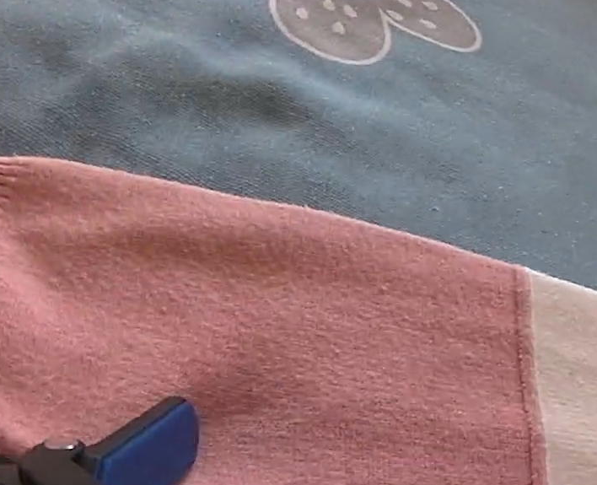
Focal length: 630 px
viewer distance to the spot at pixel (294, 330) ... 17 cm
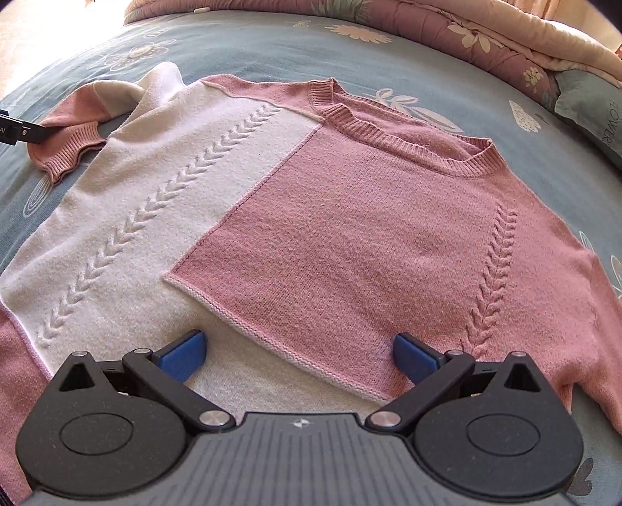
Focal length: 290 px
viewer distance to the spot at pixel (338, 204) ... 19 cm
